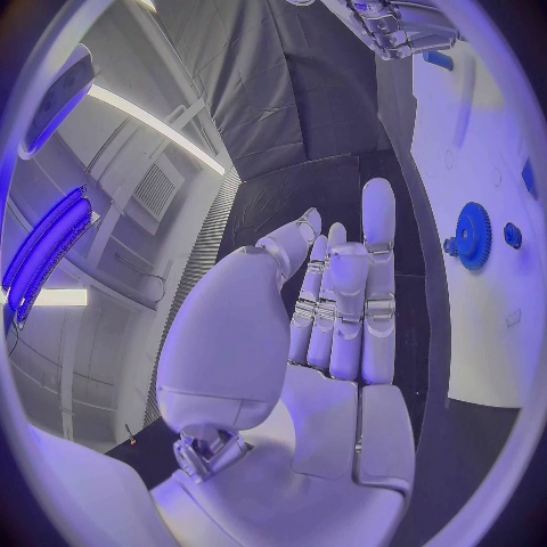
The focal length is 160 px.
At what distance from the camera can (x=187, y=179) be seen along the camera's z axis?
6.174ft

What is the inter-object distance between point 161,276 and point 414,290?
2.497m

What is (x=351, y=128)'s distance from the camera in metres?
0.913

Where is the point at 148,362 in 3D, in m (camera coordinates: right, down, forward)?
(-1.420, 0.789, 1.274)

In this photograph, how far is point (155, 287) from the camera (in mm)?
1678

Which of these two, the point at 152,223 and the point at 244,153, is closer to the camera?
the point at 244,153

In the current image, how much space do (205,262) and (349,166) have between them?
4.949ft

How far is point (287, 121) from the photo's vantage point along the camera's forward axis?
1004 millimetres

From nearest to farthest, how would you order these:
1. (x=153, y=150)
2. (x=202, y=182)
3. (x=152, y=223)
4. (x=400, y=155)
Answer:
(x=400, y=155) → (x=153, y=150) → (x=152, y=223) → (x=202, y=182)

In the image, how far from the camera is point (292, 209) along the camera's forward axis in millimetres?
1123

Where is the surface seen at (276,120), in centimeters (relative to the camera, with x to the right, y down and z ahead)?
(0.2, -99.7, 101.6)

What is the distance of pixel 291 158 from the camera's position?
1.260m

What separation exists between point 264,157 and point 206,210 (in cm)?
113.0

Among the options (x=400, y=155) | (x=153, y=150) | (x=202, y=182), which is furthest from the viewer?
(x=202, y=182)

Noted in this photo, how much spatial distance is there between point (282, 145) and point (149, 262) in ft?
6.173

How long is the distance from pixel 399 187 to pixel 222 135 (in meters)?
1.493

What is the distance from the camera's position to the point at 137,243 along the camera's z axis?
1516 millimetres

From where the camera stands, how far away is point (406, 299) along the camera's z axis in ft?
2.017

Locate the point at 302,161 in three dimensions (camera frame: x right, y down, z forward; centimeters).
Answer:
(23.9, -82.0, 124.7)

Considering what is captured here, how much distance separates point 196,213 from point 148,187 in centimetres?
72.4

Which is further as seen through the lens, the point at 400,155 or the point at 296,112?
the point at 296,112

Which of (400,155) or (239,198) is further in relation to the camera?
(239,198)

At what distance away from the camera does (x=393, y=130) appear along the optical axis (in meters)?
0.274
